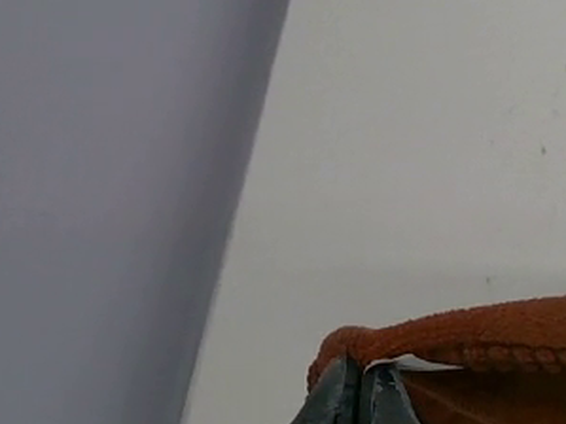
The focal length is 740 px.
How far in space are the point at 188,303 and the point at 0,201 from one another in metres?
0.151

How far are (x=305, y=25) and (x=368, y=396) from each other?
1.562 ft

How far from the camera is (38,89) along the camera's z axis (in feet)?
1.359

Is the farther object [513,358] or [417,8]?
[417,8]

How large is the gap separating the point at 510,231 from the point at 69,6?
0.914 feet

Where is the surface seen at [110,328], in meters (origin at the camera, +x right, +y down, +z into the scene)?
(-0.101, 0.070, 0.463)

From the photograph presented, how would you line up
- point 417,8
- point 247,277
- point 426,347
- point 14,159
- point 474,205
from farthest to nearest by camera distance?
point 417,8, point 247,277, point 474,205, point 14,159, point 426,347

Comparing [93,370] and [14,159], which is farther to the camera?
[93,370]

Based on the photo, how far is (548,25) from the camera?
47.6 cm

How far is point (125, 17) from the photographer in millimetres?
472

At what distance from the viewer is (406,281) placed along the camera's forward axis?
442mm

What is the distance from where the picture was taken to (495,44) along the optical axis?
486 mm

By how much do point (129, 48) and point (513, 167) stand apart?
24.7 cm

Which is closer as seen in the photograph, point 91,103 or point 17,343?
point 17,343

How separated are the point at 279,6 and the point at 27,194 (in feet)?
0.904

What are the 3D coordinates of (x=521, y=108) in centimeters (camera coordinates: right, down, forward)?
(15.2, -6.6, 45.8)

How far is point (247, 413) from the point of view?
1.478 ft

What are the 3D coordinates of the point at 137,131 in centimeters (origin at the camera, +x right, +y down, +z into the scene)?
(-8.8, -5.0, 48.3)

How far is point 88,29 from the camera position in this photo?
0.445 meters

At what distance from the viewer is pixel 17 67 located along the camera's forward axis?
0.401 m

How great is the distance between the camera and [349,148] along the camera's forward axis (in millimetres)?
500

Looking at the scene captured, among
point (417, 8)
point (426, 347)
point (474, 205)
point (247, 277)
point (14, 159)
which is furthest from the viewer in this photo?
point (417, 8)

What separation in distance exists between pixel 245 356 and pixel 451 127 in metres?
0.197
